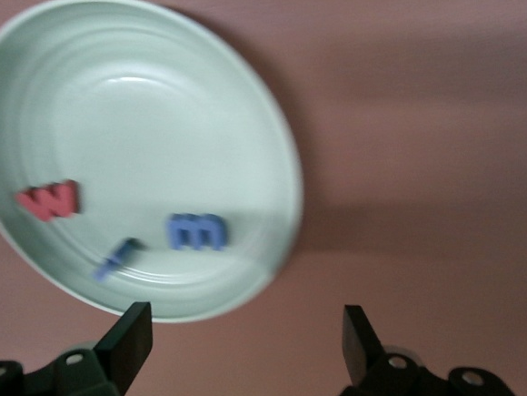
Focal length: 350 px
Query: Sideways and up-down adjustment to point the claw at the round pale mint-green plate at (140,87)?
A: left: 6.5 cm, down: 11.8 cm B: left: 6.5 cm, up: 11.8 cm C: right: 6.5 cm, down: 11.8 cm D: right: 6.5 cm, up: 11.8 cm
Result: B
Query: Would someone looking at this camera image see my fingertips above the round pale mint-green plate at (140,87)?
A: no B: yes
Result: A
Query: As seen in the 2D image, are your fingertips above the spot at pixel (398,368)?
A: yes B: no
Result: A
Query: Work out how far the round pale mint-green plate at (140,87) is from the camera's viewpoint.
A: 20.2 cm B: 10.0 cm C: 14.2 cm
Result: A
